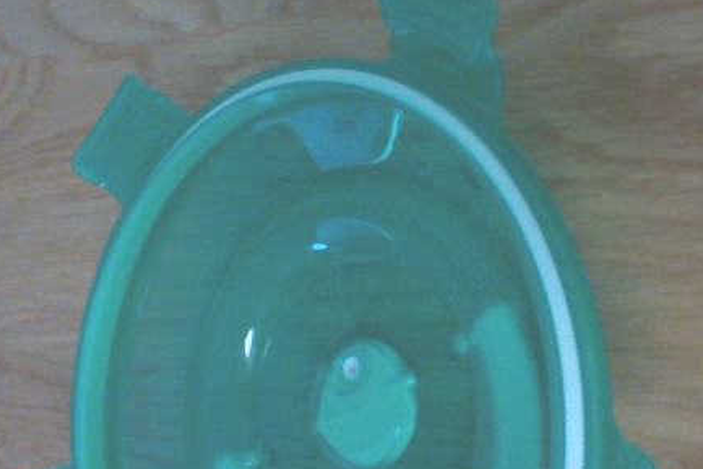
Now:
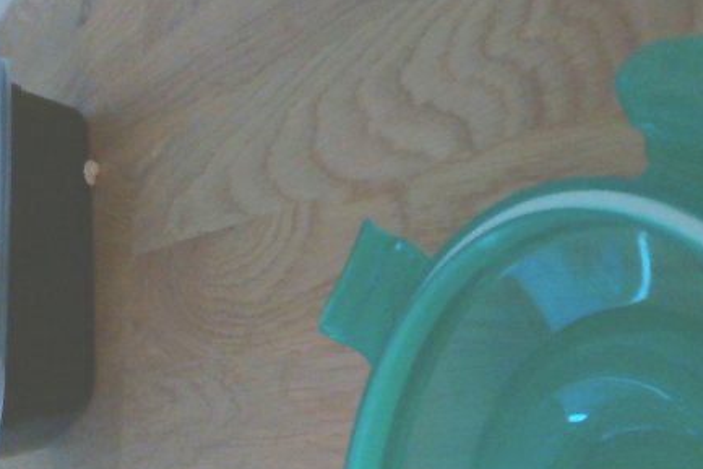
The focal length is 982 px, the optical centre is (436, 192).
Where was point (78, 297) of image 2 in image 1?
out of view
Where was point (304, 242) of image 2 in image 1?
[34, 96]
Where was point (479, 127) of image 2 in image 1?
[227, 8]
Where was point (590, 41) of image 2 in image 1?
out of view
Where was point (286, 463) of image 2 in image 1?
[7, 301]
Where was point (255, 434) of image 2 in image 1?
out of view
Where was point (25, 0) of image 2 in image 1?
out of view
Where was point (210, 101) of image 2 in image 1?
out of view
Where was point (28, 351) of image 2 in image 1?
out of view
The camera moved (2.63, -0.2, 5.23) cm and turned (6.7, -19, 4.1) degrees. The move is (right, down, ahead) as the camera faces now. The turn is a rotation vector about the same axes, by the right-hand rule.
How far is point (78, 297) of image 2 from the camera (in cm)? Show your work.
Match in image 1: out of view, so can't triangulate
Depth by eye: about 53.3 cm
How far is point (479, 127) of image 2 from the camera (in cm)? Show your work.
Match in image 1: (227, 8)
Lens distortion: small
With the camera's turn undone = (227, 8) rotated by (-6.7, 19, -4.1) degrees = (549, 131)
Disparity in x = 549 - 479 = 70 px
Pixels from centre = 549 - 436 = 113 px
Depth = (focal length * move right - pixels from centre * move ahead) / disparity = (982 * 2.63 - 113 * 5.23) / 70 = (2582.66 - 590.99) / 70 = 1991.67 / 70 = 28.5 cm
